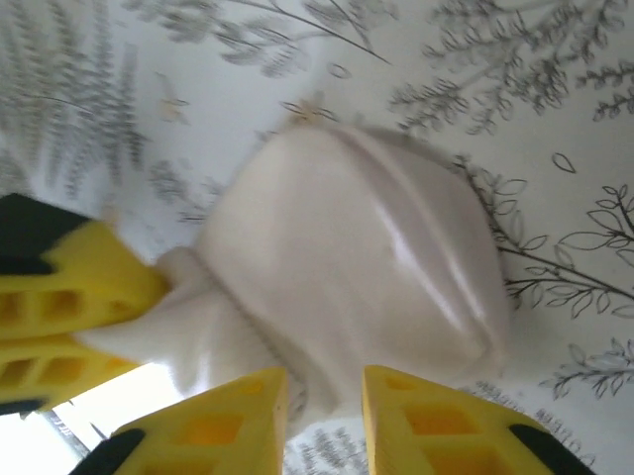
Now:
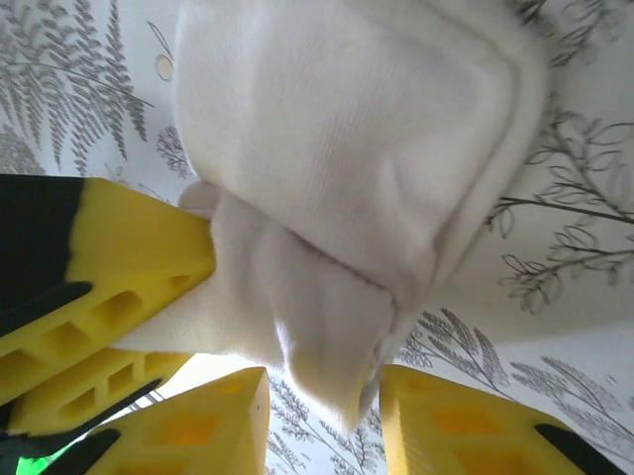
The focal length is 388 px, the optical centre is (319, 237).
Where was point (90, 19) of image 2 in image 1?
[107, 67]
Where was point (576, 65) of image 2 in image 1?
[481, 136]
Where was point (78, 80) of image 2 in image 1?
[86, 115]
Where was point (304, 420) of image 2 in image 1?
hidden
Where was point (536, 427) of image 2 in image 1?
on the gripper
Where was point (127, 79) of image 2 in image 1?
[131, 117]
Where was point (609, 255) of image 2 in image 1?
[510, 283]
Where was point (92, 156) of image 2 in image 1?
[83, 182]
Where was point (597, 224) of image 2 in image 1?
[500, 257]
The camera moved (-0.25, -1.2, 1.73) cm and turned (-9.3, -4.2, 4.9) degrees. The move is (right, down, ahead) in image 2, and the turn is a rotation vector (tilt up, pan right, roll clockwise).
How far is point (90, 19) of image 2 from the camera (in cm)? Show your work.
In image 1: (107, 67)
Lens distortion: small
With the camera's turn undone = (107, 67) rotated by (9.3, 4.2, -4.9) degrees = (110, 14)
Parallax in x = 110 − 90 = 20 px
Pixels from centre = 110 − 319 = -209 px
Depth = (focal length × move right − pixels from centre × move ahead) ÷ parallax = (388 × (-0.25) − (-209) × 1.73) ÷ 20 = (-97 − (-361.57)) ÷ 20 = 264.57 ÷ 20 = 13.2 cm
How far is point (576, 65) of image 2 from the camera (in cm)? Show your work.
In image 1: (481, 136)
Lens distortion: small
With the camera's turn undone = (481, 136) rotated by (9.3, 4.2, -4.9) degrees = (514, 44)
Parallax in x = 514 − 576 = -62 px
Pixels from centre = 514 − 319 = 195 px
Depth = (focal length × move right − pixels from centre × move ahead) ÷ parallax = (388 × (-0.25) − 195 × 1.73) ÷ (-62) = (-97 − 337.35) ÷ (-62) = -434.35 ÷ (-62) = 7.0 cm
